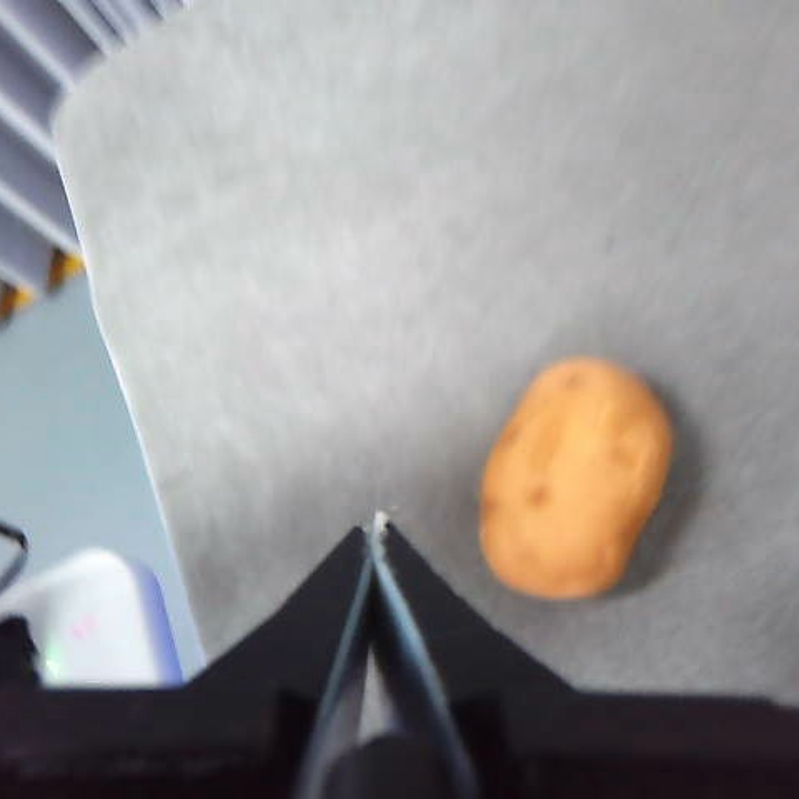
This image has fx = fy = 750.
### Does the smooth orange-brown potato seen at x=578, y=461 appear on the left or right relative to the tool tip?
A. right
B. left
A

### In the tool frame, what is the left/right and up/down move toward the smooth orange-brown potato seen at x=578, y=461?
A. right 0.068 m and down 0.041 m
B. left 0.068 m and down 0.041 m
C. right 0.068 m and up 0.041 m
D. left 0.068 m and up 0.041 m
A

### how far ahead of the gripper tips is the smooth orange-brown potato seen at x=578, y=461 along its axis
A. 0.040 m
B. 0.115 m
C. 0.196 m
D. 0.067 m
B

